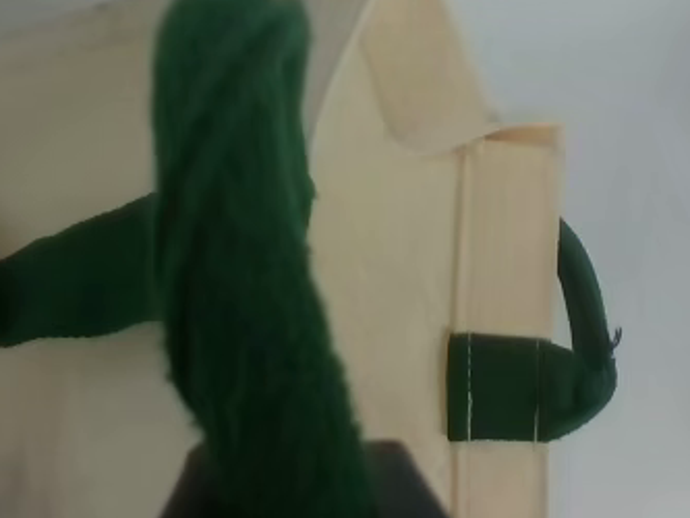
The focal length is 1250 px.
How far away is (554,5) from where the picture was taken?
22.91 inches

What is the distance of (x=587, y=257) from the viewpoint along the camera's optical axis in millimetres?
545

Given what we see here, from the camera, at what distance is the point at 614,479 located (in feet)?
1.745

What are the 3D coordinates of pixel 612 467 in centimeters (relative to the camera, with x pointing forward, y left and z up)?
(53.3, -11.0, -8.6)

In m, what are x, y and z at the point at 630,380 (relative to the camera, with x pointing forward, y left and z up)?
(0.545, -0.121, -0.051)

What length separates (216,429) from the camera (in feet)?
0.324

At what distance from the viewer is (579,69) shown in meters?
0.578

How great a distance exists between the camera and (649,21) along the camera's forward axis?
0.596 meters

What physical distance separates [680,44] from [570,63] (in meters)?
0.059

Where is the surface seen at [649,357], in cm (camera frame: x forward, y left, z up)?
(55.1, -13.0, -4.2)

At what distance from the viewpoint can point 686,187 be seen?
579 mm

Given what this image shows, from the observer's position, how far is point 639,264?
1.841ft

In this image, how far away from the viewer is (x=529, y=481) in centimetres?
50.1
